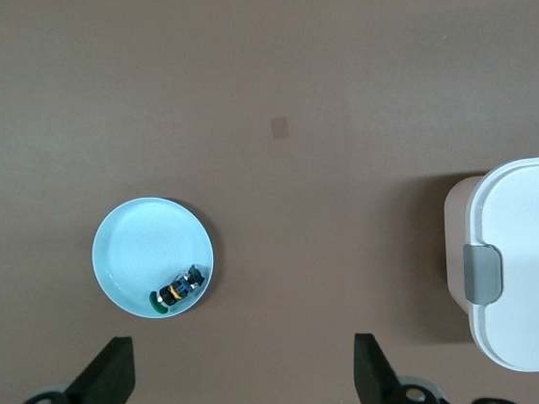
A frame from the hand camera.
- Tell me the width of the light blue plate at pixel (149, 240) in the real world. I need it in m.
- around 0.183 meters
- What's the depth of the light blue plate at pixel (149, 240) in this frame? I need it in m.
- around 0.572 meters
